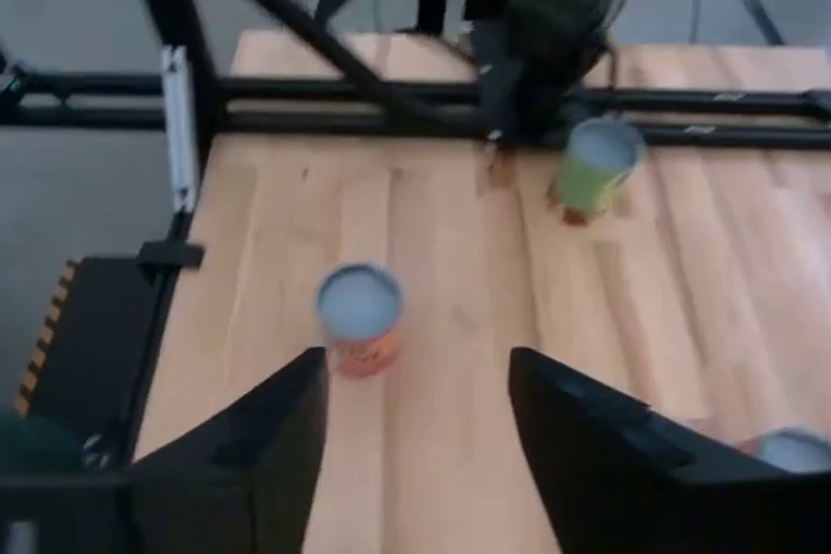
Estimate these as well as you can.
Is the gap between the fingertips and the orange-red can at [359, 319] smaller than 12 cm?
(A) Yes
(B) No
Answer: (B) No
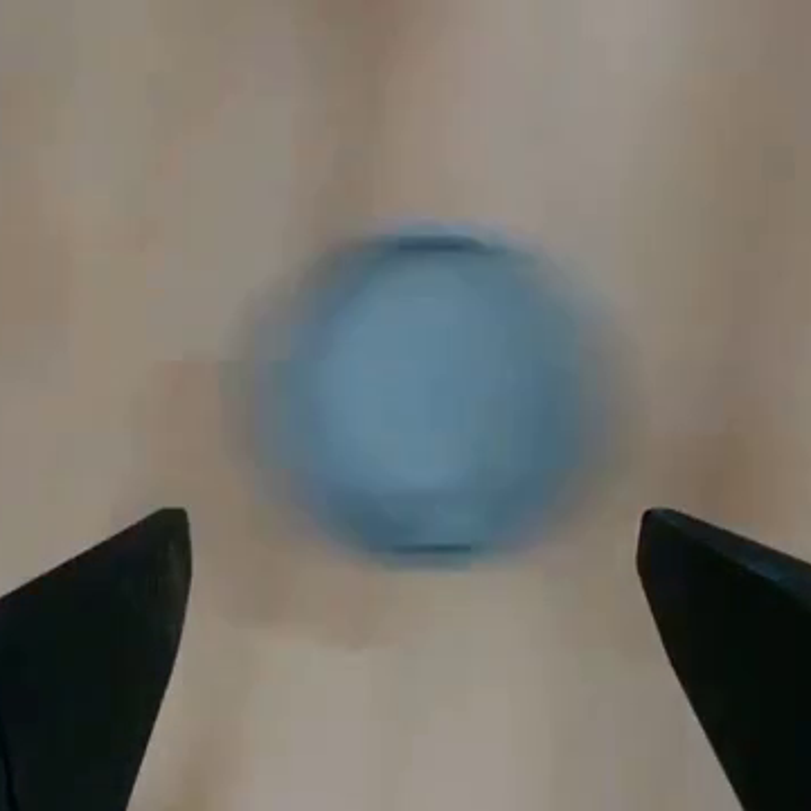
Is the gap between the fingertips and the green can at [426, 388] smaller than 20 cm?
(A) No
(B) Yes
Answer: (B) Yes
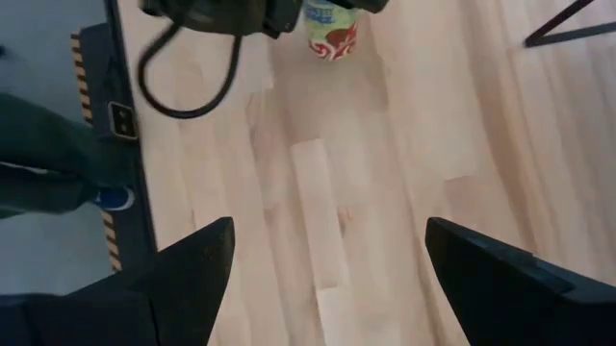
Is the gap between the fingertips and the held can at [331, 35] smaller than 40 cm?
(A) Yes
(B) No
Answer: (A) Yes
